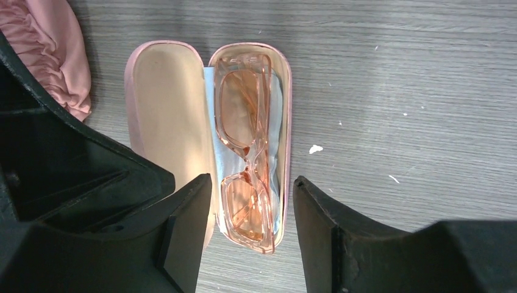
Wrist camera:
* **TCP to the light blue cloth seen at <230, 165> along tool axis:** 3.5 cm
* **remaining stroke from the fingertips to the case seen at <169, 117>:** 4.2 cm
* **finger-to-garment seen at <40, 28> gap:** 18.3 cm
* **sideways offset of the case seen at <169, 117> from fingertips:** left 5.2 cm
